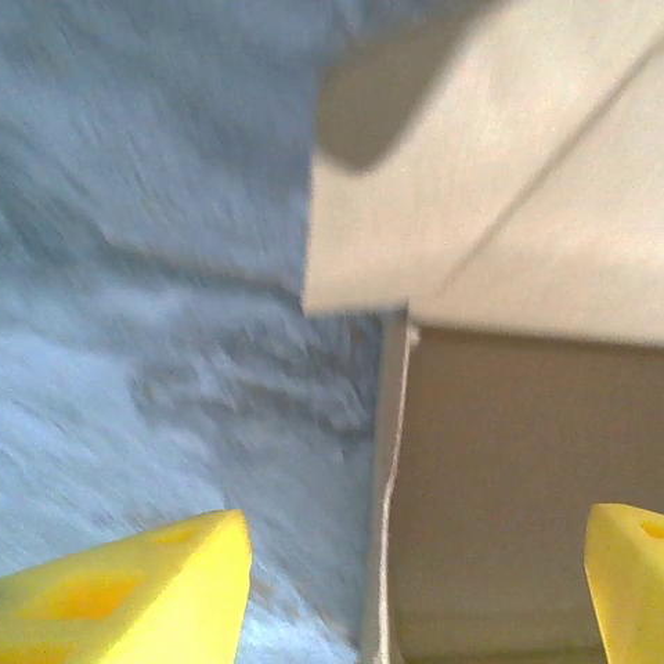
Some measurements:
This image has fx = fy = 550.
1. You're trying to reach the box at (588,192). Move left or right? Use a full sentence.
From the hand's current position, the box at (588,192) is to the right.
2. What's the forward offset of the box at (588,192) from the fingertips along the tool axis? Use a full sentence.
Depth-wise, along the approach, the box at (588,192) lies in front of the fingers by 0.051 m.
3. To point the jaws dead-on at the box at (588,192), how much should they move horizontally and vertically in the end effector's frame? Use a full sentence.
The alignment correction needed for the box at (588,192) in the tool frame is 0.038 m to the right and 0.048 m up.
